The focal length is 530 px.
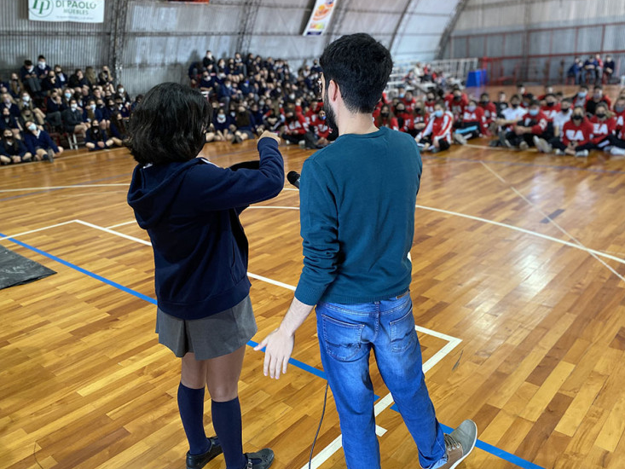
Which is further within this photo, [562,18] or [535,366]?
[562,18]

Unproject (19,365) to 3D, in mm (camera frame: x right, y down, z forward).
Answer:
(-2093, 935, 3816)

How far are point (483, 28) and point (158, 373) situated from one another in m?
30.4

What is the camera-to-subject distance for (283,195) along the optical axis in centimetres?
849

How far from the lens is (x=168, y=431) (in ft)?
9.90

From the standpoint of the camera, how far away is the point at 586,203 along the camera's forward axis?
23.3 feet

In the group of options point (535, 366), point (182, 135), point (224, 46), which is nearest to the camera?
point (182, 135)

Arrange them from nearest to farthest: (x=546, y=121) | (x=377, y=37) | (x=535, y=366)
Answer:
(x=535, y=366) < (x=546, y=121) < (x=377, y=37)

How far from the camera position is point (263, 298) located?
467 cm

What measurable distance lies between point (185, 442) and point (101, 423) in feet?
1.86

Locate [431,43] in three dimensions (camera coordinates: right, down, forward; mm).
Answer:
(6730, -10809, 30251)

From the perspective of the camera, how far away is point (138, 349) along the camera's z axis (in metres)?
3.94

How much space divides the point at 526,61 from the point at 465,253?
2648cm

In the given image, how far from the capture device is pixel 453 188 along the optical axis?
328 inches

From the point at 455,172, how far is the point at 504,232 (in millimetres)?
3562

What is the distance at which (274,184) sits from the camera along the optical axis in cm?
204

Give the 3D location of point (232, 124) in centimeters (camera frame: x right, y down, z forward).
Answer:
(-223, -308, 1490)

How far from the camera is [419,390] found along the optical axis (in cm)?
209

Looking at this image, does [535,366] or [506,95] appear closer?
[535,366]

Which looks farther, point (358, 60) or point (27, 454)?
point (27, 454)

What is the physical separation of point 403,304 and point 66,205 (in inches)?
302

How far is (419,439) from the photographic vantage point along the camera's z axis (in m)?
2.26

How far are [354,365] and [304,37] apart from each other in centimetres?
2274
